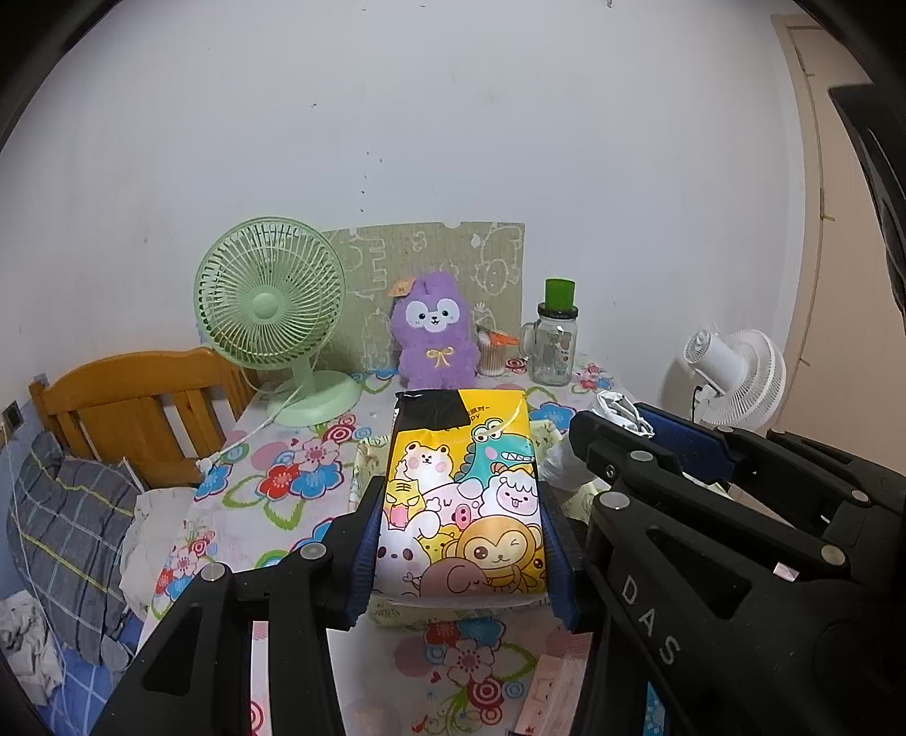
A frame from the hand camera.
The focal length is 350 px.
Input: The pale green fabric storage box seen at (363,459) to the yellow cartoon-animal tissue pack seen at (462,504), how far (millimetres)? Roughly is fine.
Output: 227
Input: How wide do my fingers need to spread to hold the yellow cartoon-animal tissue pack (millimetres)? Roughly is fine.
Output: 46
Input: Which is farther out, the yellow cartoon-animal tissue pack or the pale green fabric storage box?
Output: pale green fabric storage box
